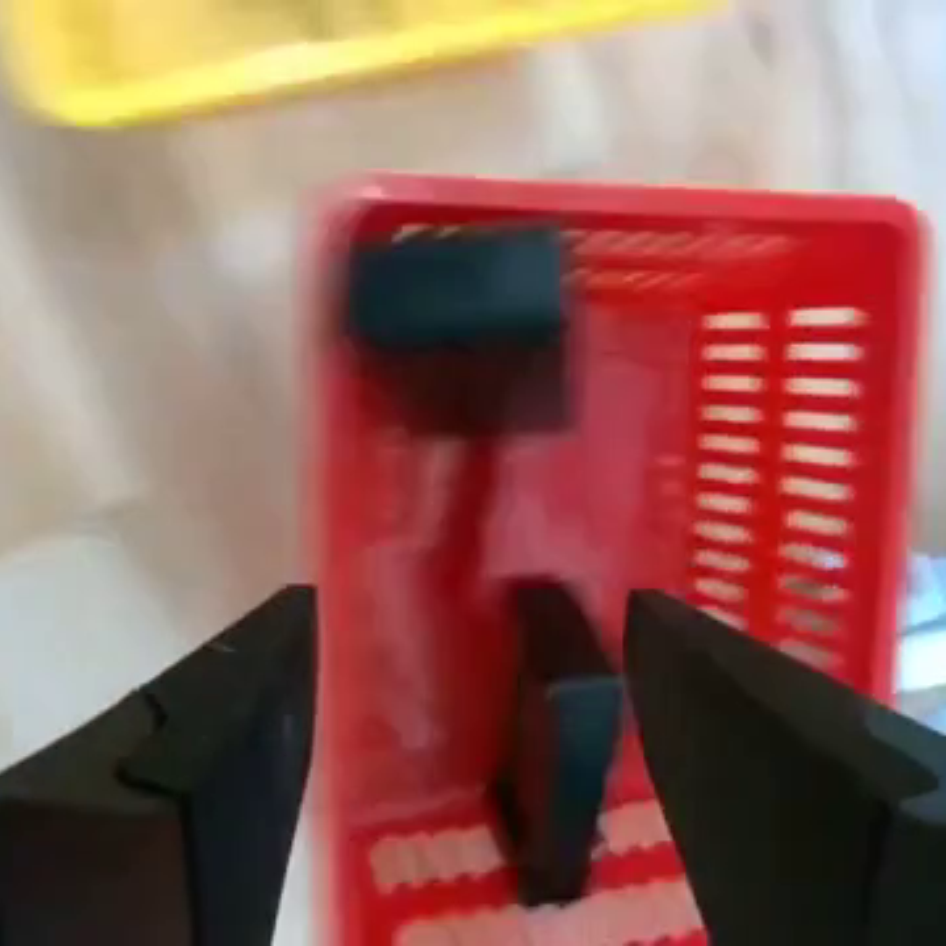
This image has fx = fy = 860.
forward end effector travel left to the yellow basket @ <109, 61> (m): 0.092
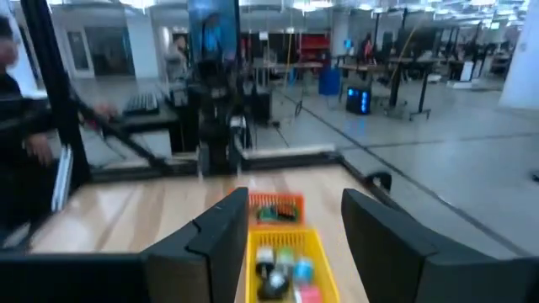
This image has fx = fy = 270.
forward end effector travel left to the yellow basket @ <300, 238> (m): 0.281
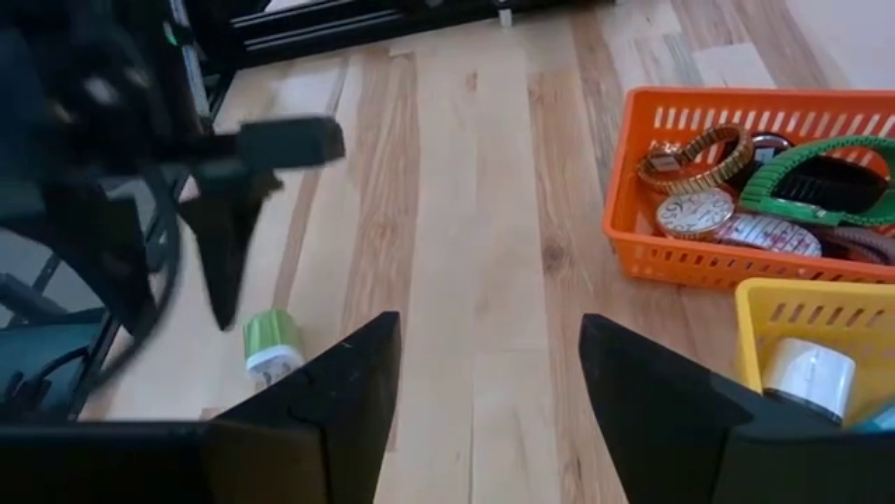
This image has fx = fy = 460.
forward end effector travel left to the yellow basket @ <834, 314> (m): 0.081
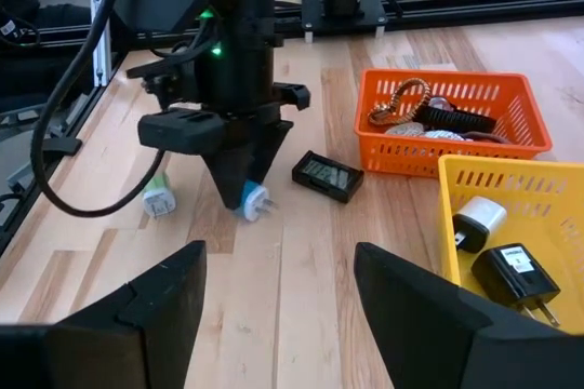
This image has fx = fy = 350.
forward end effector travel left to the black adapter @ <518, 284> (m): 0.099
